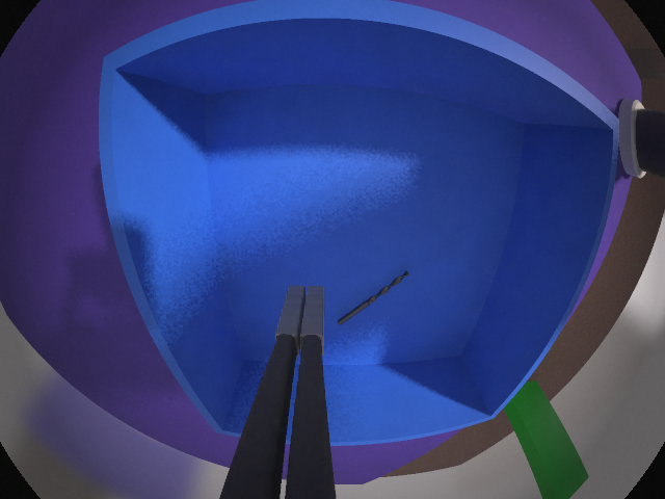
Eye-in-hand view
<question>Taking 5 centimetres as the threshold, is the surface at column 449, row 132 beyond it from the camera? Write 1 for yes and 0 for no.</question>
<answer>1</answer>
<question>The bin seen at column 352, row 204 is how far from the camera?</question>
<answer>12.7 centimetres</answer>
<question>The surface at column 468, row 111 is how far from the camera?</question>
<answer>10.4 centimetres</answer>
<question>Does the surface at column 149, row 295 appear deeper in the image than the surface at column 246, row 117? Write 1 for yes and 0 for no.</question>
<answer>0</answer>
